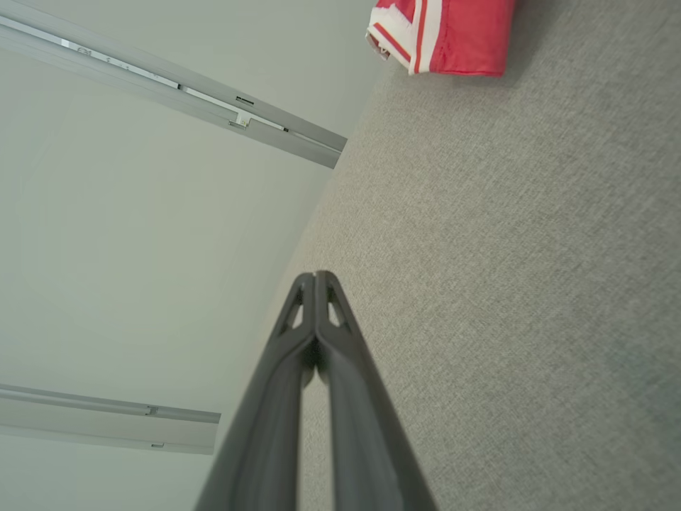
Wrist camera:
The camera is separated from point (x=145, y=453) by 102 cm.
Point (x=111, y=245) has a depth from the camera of 78 cm.
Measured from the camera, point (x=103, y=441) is 98 cm away.
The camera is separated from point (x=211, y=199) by 77 cm.
